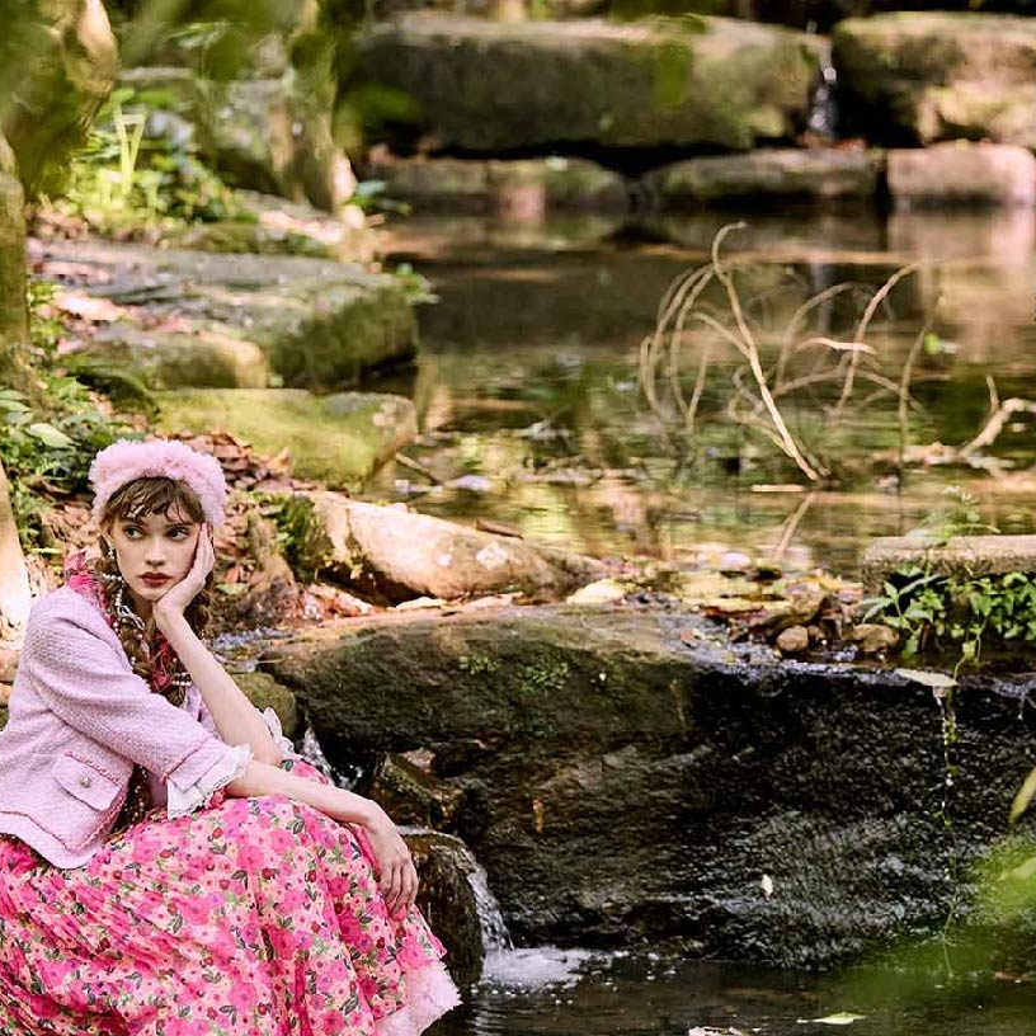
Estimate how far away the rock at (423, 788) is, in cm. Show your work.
Edges: (375, 769), (452, 820)
Physical size ≈ 26.7 cm
Size in the image = √((452 - 375)² + (820 - 769)²) = 92 px
Focal length ≈ 4030 px
Depth = focal length · physical size / size in the image = 4030 · 26.7 / 92 = 1169.6 cm
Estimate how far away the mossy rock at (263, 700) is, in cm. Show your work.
Edges: (235, 672), (298, 736)
Physical size ≈ 26.3 cm
Size in the image = √((298 - 235)² + (736 - 672)²) = 90 px
Depth = focal length · physical size / size in the image = 4030 · 26.3 / 90 = 1177.7 cm
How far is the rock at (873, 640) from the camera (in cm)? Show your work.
Edges: (847, 637), (898, 641)
Physical size ≈ 15.2 cm
Size in the image = √((898 - 847)² + (641 - 637)²) = 51 px
Depth = focal length · physical size / size in the image = 4030 · 15.2 / 51 = 1201.1 cm
